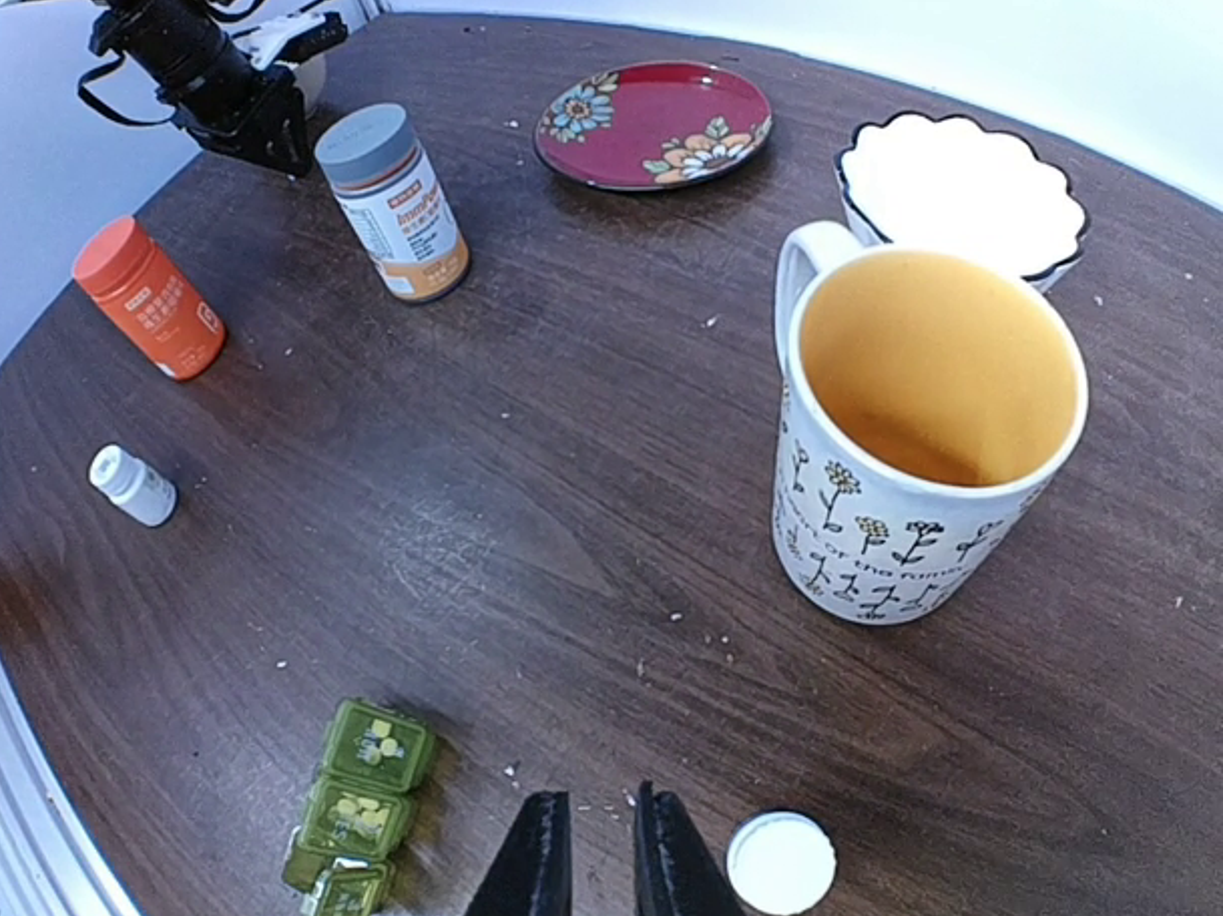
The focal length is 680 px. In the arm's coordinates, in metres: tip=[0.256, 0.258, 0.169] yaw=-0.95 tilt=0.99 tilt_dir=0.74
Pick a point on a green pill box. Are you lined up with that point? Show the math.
Green pill box: at (354, 816)
Spot straight below the gripper: (678, 831)
Error right in the picture: about -0.108 m
Error up in the picture: about 0.001 m
Picture right, in the arm's axes = (cos(yaw), sin(yaw)) = (cos(-0.95), sin(-0.95)) = (0.582, -0.813)
Picture up, in the arm's axes = (-sin(yaw), cos(yaw)) = (0.813, 0.582)
Move = error right * picture right + error up * picture up = -0.108 * (0.582, -0.813) + 0.001 * (0.813, 0.582) = (-0.062, 0.088) m
New position = tip + move = (0.256, 0.258) + (-0.062, 0.088) = (0.194, 0.346) m
Distance to move = sqrt((-0.062)^2 + 0.088^2) = 0.108 m
Lined up (within 0.02 m)? 0.108 >= 0.02, so no
